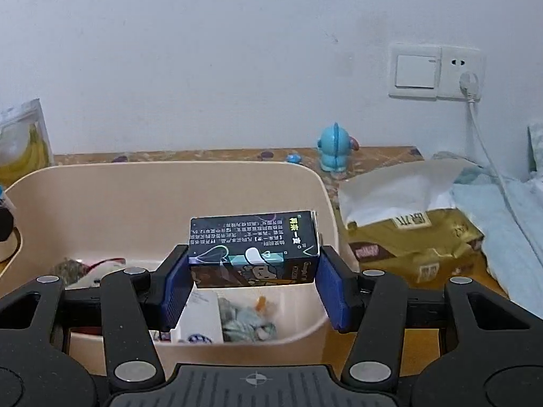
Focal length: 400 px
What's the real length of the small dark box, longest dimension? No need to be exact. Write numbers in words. two inches
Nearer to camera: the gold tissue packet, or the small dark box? the small dark box
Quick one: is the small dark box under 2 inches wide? yep
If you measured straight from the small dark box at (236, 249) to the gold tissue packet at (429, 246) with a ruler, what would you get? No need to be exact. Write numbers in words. ten inches
